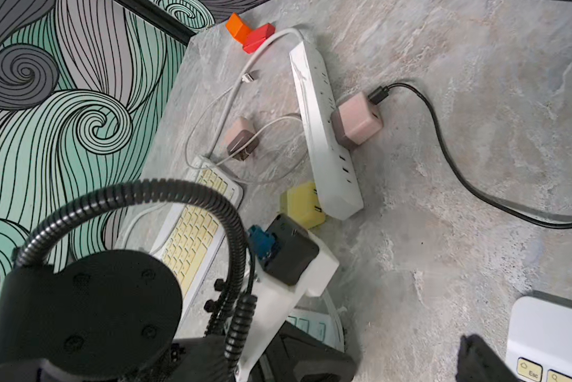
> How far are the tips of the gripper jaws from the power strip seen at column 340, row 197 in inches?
9.3 inches
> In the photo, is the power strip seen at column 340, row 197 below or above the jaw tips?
above
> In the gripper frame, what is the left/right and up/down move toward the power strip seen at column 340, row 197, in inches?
right 0.2 inches; down 3.7 inches
